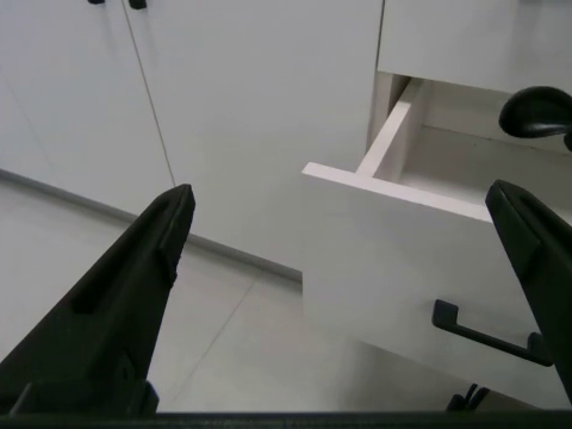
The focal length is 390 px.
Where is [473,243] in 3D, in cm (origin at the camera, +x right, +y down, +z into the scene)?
(14.3, 2.3, 28.7)

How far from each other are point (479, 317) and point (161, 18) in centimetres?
57.7

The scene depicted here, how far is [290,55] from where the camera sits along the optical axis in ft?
1.740

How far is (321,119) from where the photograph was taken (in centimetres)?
56.4

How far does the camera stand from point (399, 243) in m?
0.320

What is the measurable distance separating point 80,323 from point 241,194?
653 mm

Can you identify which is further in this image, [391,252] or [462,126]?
[462,126]

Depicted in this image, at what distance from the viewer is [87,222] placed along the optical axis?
1.047 metres

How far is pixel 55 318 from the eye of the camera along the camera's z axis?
0.262 feet

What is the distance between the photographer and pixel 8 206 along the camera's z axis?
110.6 cm

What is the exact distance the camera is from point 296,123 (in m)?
0.587

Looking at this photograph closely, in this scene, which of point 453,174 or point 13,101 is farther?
point 13,101

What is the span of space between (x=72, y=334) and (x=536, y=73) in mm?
492

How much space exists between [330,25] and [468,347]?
0.399 m

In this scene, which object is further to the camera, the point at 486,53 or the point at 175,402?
the point at 175,402

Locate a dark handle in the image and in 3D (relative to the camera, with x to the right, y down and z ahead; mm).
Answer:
(490, 340), at (175, 108, 321)

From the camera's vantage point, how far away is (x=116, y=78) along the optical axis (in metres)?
0.703

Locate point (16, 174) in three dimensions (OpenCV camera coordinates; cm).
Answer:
(-76.3, -11.2, 117.2)
